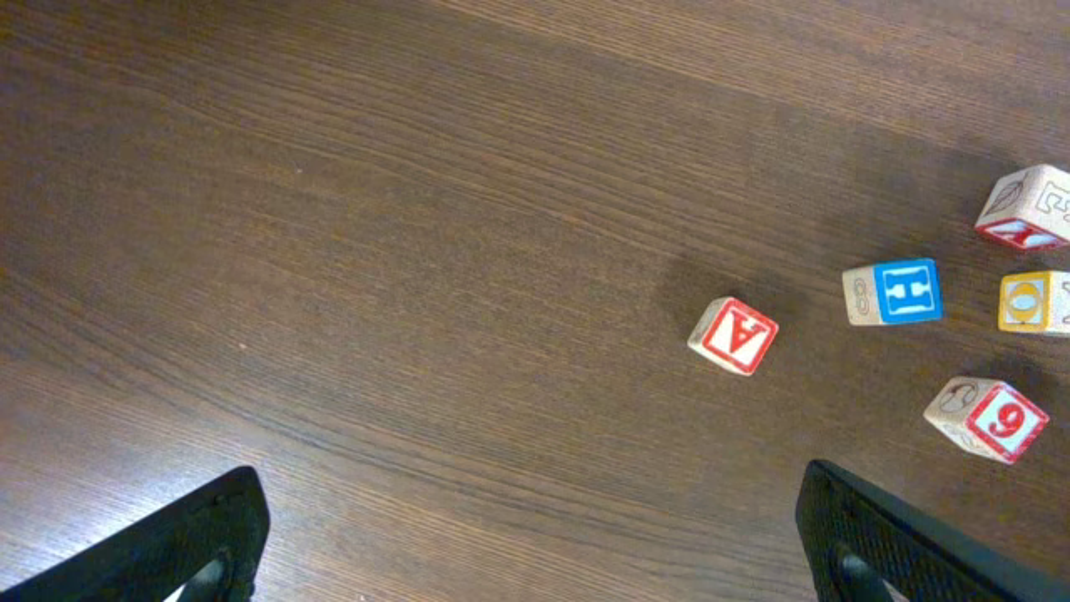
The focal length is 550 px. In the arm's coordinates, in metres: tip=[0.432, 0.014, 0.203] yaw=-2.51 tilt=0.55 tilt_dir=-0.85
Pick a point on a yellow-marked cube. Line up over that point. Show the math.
Yellow-marked cube: at (1035, 301)
Where the gripper would land: (554, 396)
Gap right in the image ≈ 0.243 m
Gap up in the image ≈ 0.053 m
Image right, in the arm's axes = (cos(yaw), sin(yaw)) = (cos(-2.51), sin(-2.51)) = (-0.807, -0.590)
Image up, in the arm's axes = (-sin(yaw), cos(yaw)) = (0.590, -0.807)
Move = gap right × image right + gap up × image up = 0.243 × (-0.807, -0.590) + 0.053 × (0.590, -0.807) = (-0.165, -0.186) m
New position = tip + move = (0.432, 0.014) + (-0.165, -0.186) = (0.267, -0.172) m
Distance to move = √((-0.165)² + (-0.186)²) = 0.249 m
Lined up already (within 0.02 m)? 0.249 ≥ 0.02, so no
